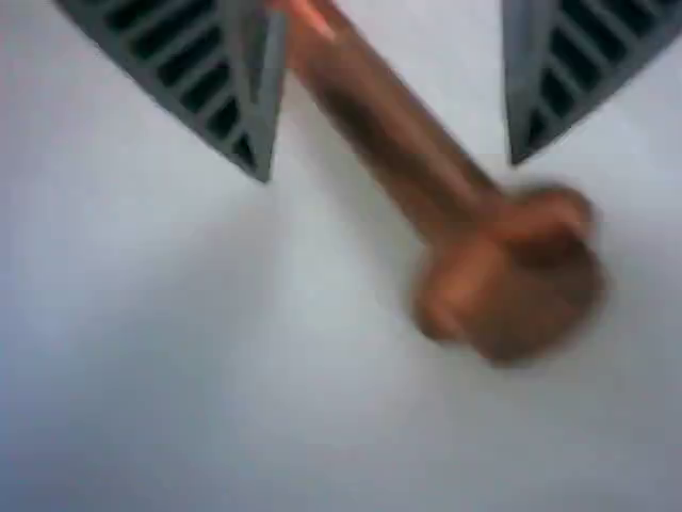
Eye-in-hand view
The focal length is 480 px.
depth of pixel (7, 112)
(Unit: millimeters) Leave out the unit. 129
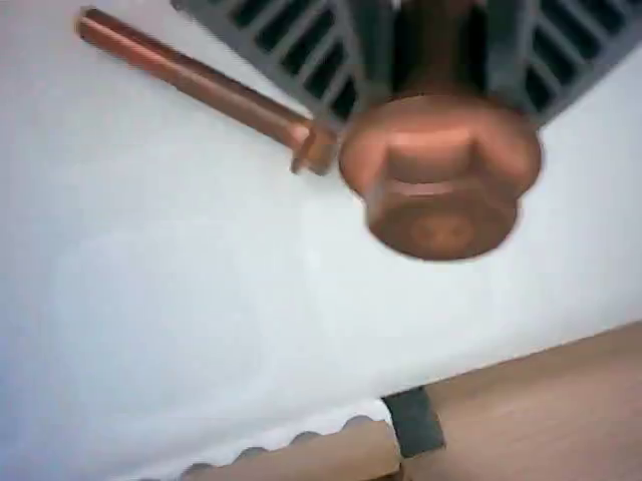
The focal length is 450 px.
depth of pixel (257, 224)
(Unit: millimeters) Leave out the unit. 307
